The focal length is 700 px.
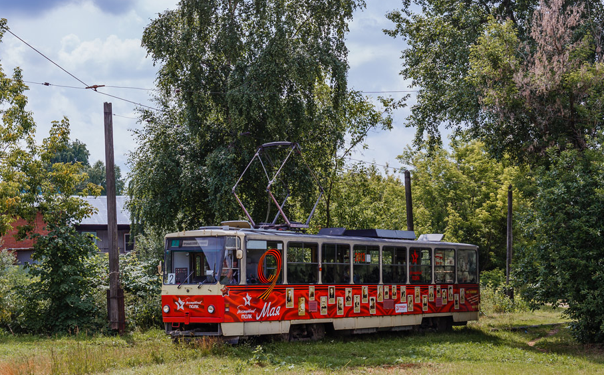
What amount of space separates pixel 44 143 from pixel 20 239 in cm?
330

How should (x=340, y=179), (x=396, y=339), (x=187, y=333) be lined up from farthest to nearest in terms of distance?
(x=340, y=179)
(x=396, y=339)
(x=187, y=333)

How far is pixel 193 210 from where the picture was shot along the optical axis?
94.7ft

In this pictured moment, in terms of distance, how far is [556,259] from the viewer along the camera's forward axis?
18552 mm

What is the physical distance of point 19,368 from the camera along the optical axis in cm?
1238

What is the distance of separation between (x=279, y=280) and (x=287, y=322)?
3.76ft

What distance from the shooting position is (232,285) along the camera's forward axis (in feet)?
54.5

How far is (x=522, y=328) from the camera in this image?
2441cm

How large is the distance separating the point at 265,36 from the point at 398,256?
10610 millimetres

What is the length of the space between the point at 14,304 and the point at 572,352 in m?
16.3

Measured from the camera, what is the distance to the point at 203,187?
27.5 m

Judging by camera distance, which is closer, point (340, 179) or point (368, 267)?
point (368, 267)

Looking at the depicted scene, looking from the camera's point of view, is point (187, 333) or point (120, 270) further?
point (120, 270)

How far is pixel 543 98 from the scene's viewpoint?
2125 centimetres

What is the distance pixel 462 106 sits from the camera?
24502 millimetres

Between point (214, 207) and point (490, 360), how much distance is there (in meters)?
13.4

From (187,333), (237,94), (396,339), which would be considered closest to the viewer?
(187,333)

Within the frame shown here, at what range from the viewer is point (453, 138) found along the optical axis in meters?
28.7

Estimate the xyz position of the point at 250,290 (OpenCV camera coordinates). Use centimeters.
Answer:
(-123, 248, 1685)

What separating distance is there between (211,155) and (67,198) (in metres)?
6.06

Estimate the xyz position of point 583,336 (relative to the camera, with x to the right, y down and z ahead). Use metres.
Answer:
(7.77, 4.13, 19.14)

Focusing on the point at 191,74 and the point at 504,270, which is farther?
the point at 504,270

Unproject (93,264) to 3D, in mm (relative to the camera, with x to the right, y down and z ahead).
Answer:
(-6480, 2403, 22022)
